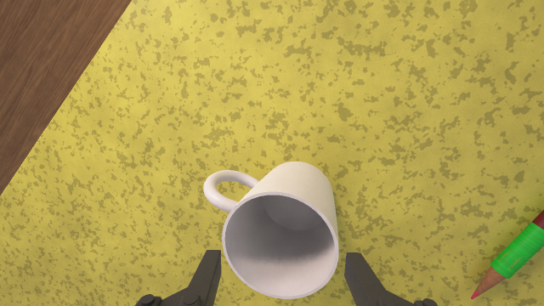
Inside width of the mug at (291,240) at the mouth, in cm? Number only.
7.6
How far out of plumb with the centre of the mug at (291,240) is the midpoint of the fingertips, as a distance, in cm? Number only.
2.5
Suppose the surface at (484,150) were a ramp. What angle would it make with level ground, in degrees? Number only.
0
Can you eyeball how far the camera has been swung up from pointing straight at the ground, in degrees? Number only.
19
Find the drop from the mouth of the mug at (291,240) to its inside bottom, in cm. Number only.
8.7
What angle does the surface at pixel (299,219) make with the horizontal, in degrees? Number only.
0
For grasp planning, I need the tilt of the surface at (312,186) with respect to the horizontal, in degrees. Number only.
87
